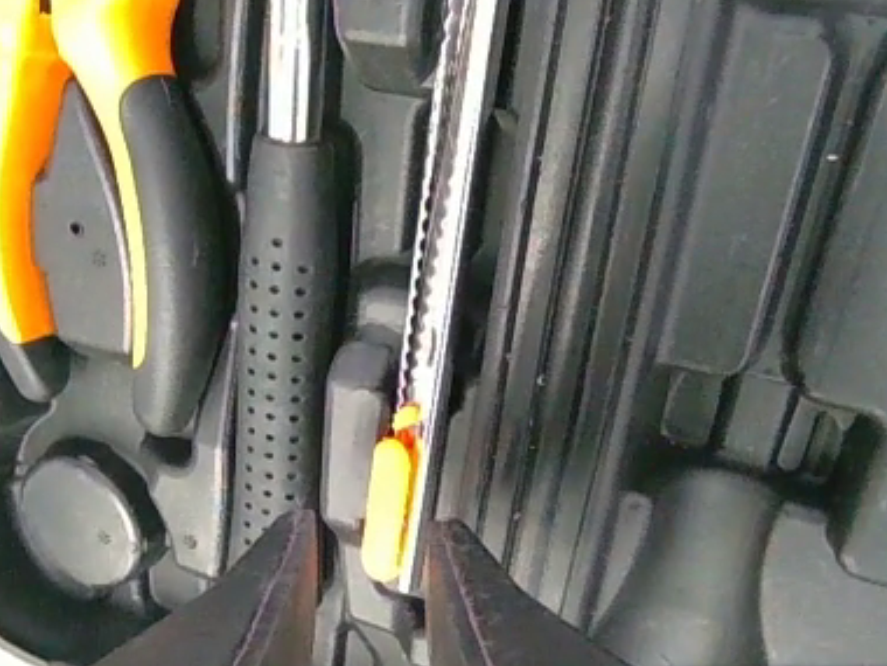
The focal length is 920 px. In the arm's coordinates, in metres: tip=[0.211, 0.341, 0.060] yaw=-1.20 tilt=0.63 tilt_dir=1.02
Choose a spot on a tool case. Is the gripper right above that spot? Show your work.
Tool case: at (797, 335)
Going straight down, the gripper lands at: (414, 487)
Offset right in the picture ≈ 0.059 m
Offset up in the picture ≈ 0.034 m
Picture right, in the arm's axes = (cos(yaw), sin(yaw)) = (cos(-1.20), sin(-1.20)) = (0.362, -0.932)
Picture up, in the arm's axes = (-sin(yaw), cos(yaw)) = (0.932, 0.362)
Move = offset right × picture right + offset up × picture up = 0.059 × (0.362, -0.932) + 0.034 × (0.932, 0.362) = (0.053, -0.043) m
Target = tip + move = (0.211, 0.341) + (0.053, -0.043) = (0.264, 0.298) m
Length of the move = √(0.053² + (-0.043)²) = 0.068 m
Lined up (within 0.02 m)? 0.068 ≥ 0.02, so no
